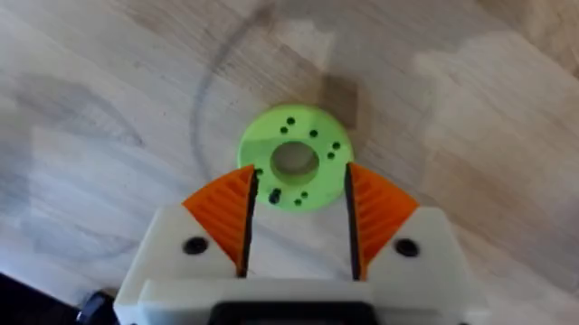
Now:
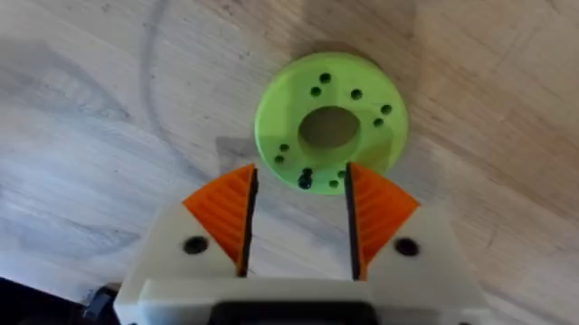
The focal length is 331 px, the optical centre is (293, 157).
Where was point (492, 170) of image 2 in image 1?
[426, 200]
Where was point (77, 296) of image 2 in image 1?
[74, 298]
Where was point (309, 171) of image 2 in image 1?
[279, 191]
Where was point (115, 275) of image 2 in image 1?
[110, 280]
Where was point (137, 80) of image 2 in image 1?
[151, 115]
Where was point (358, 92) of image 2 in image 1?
[315, 132]
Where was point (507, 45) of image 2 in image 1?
[426, 105]
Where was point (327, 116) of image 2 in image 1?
[291, 151]
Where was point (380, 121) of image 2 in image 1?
[332, 154]
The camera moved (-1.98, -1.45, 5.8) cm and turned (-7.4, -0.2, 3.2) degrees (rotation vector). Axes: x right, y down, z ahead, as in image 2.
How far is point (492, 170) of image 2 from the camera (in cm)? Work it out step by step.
Match in image 1: (426, 200)
Lens distortion: small
Corrected for the turn = (426, 200) rotated by (7.4, 0.2, -3.2) degrees = (427, 150)
Disparity in x = 427 - 492 = -65 px
Pixels from centre = 427 - 293 = 134 px
Depth = (focal length * move right - pixels from centre * move ahead) / disparity = (331 * (-1.98) - 134 * 5.8) / (-65) = (-655.38 - 777.2) / (-65) = -1432.58 / (-65) = 22.0 cm
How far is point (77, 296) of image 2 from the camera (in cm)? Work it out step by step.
Match in image 1: (74, 298)
Lens distortion: small
Corrected for the turn = (74, 298) rotated by (7.4, 0.2, -3.2) degrees = (92, 261)
Disparity in y = 261 - 296 = -35 px
Pixels from centre = 261 - 157 = 104 px
Depth = (focal length * move down - pixels from centre * move ahead) / disparity = (331 * (-1.45) - 104 * 5.8) / (-35) = (-479.95 - 603.2) / (-35) = -1083.15 / (-35) = 30.9 cm
